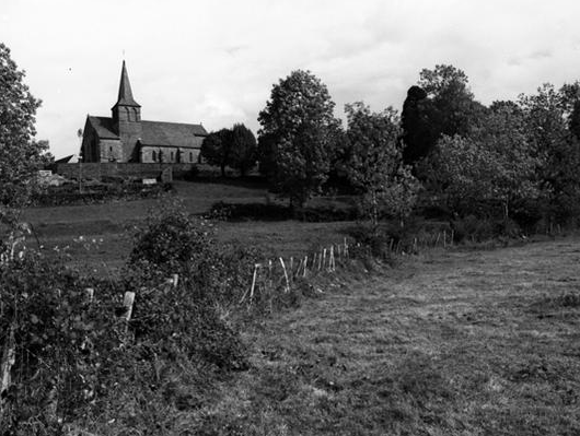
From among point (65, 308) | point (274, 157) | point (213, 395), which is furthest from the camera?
point (274, 157)

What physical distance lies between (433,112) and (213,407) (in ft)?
217

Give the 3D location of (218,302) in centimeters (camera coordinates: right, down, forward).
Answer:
(-162, 190, 1239)

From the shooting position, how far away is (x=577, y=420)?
7879mm

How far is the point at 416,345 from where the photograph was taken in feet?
39.9

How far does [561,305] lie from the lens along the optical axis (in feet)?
53.0

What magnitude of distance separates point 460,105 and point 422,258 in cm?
4027

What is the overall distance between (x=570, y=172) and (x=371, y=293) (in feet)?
116

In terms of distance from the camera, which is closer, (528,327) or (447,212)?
(528,327)

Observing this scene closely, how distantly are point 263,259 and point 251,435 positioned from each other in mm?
9621

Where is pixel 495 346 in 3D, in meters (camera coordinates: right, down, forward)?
(4.35, 2.75, 11.93)

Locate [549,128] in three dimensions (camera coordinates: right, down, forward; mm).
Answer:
(23897, -8202, 53024)

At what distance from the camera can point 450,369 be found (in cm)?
1028

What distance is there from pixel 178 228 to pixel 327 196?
52619mm

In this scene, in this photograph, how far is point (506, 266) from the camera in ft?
88.5

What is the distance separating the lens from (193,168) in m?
79.6

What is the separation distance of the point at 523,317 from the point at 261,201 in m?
47.5

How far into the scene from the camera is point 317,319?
15.1m

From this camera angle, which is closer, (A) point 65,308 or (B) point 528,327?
(A) point 65,308

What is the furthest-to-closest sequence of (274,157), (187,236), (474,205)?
(274,157)
(474,205)
(187,236)

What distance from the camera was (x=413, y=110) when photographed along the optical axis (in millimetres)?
76250

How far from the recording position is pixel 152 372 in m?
8.22
